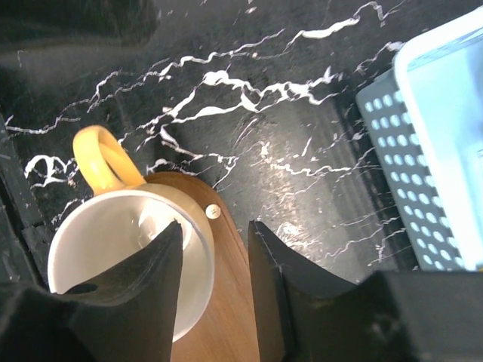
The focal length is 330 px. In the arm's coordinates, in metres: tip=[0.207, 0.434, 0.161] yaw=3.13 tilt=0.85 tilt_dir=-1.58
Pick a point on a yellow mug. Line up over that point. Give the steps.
Yellow mug: at (103, 231)
Where the gripper would land: (216, 205)
Gap right in the image: about -0.061 m
Gap up in the image: about -0.008 m
Image right, in the arm's axes = (cos(yaw), sin(yaw)) = (cos(3.13), sin(3.13)) = (-1.000, 0.012)
Image up, in the arm's axes = (-sin(yaw), cos(yaw)) = (-0.012, -1.000)
Move = gap right * image right + gap up * image up = -0.061 * (-1.000, 0.012) + (-0.008) * (-0.012, -1.000) = (0.061, 0.007) m
Target = tip + move = (0.207, 0.434) + (0.061, 0.007) = (0.268, 0.441) m
Distance to move = sqrt(0.061^2 + 0.007^2) = 0.061 m
Lined up before moving (within 0.02 m)? 0.061 >= 0.02, so no
